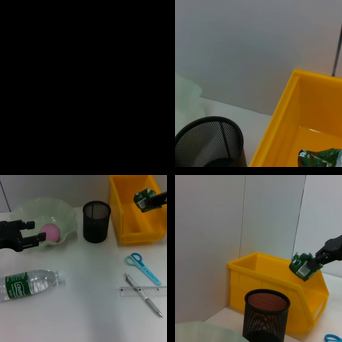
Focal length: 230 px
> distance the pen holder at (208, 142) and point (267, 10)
18.6 cm
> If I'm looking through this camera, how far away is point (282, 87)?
35.6 cm
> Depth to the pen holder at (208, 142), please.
30.7 cm
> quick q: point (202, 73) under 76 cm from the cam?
yes
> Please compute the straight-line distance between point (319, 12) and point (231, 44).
13.5 cm
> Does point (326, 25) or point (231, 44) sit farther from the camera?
point (231, 44)
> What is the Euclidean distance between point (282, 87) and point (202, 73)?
14.9 cm
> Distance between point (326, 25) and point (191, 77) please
26.8 cm
